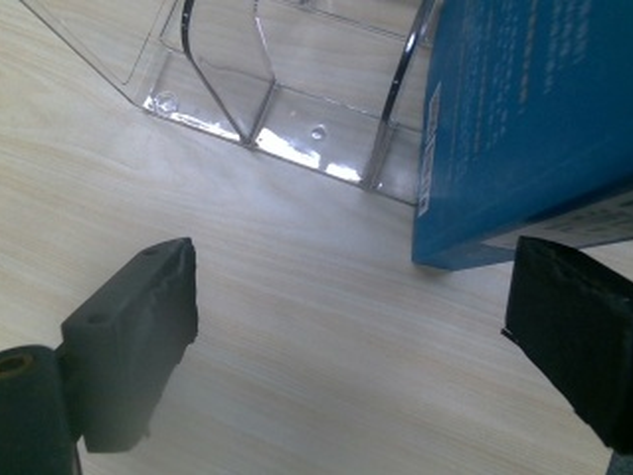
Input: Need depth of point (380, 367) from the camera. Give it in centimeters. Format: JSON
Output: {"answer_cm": 24.9}
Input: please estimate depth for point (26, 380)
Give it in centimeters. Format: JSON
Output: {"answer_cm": 5.9}
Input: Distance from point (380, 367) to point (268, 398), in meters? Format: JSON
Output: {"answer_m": 0.069}
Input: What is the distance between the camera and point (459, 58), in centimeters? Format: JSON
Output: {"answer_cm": 18.5}
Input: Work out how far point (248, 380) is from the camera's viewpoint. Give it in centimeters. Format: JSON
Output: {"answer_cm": 25.4}
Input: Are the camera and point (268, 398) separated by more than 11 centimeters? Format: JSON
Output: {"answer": true}
